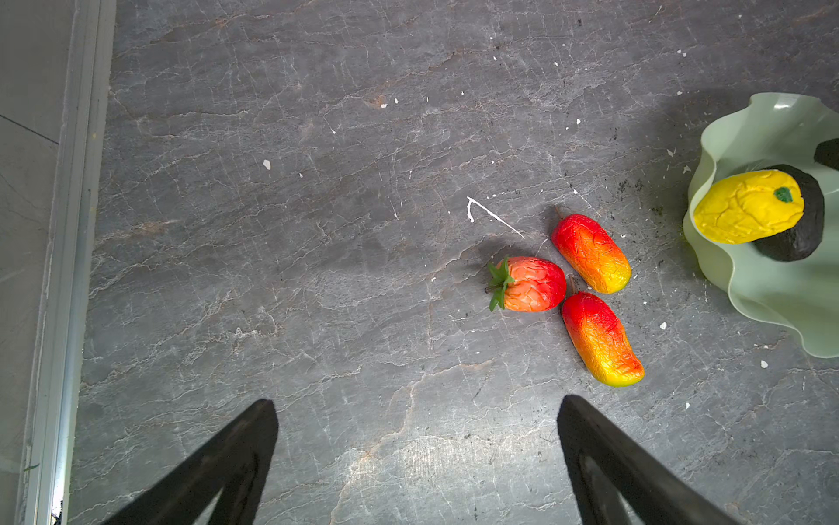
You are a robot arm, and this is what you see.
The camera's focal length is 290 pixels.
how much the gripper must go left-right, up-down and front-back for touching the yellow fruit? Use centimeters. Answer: 30.6 right, 0.1 up and 19.2 forward
